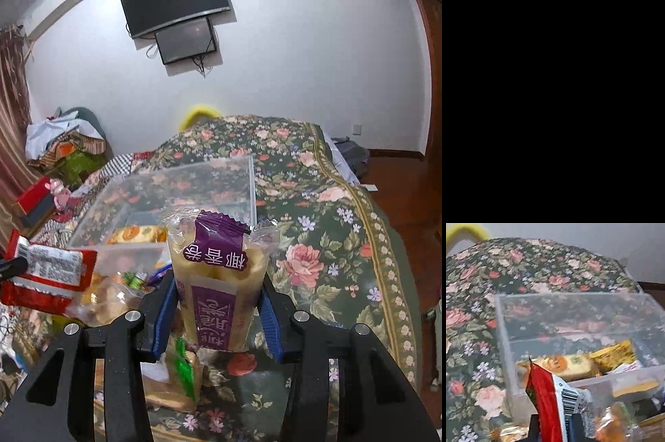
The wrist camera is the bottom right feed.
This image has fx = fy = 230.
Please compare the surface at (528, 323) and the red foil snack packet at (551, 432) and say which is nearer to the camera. The red foil snack packet at (551, 432).
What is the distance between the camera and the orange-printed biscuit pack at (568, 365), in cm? 29 cm.
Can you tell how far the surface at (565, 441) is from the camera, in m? 0.10 m.
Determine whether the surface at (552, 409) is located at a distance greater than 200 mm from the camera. No.
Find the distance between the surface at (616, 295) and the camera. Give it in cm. 36 cm.
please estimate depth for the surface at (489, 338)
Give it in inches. 14 in.
